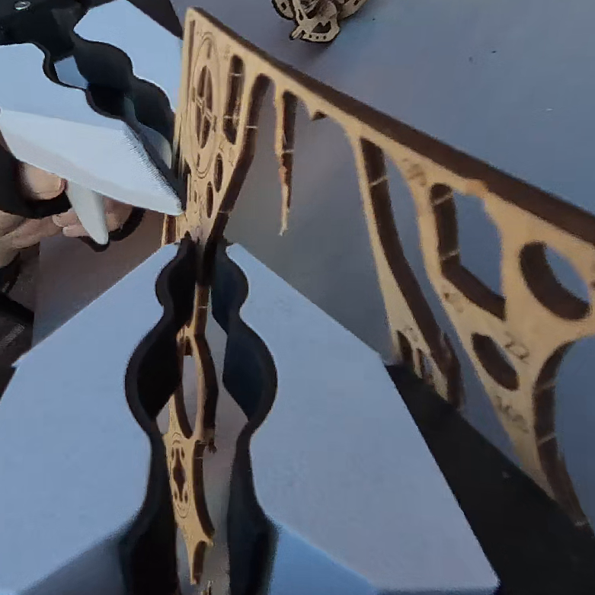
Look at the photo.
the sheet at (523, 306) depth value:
7.8 cm
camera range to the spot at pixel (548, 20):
22.8 cm
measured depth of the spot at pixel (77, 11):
20.8 cm
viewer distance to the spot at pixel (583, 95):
20.4 cm
